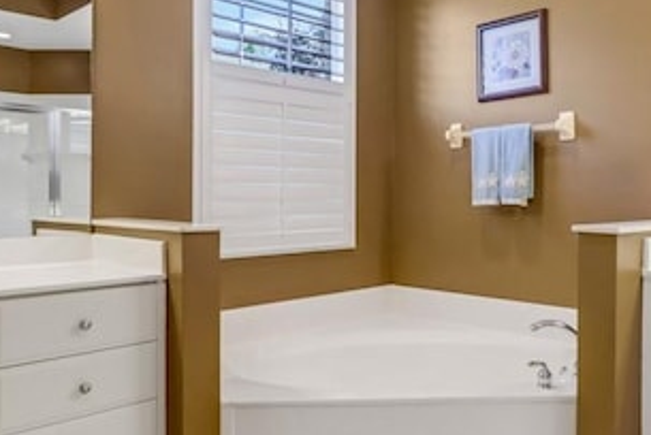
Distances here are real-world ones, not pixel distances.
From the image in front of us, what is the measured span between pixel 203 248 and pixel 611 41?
1.88 metres

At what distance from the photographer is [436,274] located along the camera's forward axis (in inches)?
127

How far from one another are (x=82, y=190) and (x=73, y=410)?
0.87 meters

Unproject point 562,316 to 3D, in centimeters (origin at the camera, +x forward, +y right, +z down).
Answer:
(269, 107, 44)

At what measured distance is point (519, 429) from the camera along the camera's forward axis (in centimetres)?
197

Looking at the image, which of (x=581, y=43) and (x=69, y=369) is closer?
(x=69, y=369)

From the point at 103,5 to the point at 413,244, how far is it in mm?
1837

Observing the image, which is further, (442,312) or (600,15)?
(442,312)

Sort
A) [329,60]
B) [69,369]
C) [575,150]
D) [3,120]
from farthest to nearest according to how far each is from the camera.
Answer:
1. [329,60]
2. [575,150]
3. [3,120]
4. [69,369]

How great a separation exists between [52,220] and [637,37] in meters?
2.38

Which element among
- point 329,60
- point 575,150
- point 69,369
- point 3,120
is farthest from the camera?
point 329,60

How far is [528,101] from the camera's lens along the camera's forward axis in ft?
9.31

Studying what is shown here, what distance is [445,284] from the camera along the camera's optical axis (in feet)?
10.5

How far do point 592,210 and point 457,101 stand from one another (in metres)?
0.90

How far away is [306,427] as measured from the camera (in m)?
2.01

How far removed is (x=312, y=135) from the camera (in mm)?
3104

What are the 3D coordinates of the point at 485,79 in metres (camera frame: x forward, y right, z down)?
(2.98, 0.79, -0.67)

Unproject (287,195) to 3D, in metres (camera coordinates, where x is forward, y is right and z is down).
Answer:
(3.03, -0.17, -0.11)

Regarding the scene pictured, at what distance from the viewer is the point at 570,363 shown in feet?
8.01

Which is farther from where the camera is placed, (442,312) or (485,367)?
(442,312)

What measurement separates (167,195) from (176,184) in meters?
0.06

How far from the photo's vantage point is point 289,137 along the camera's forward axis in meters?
3.02

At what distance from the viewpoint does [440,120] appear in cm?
320
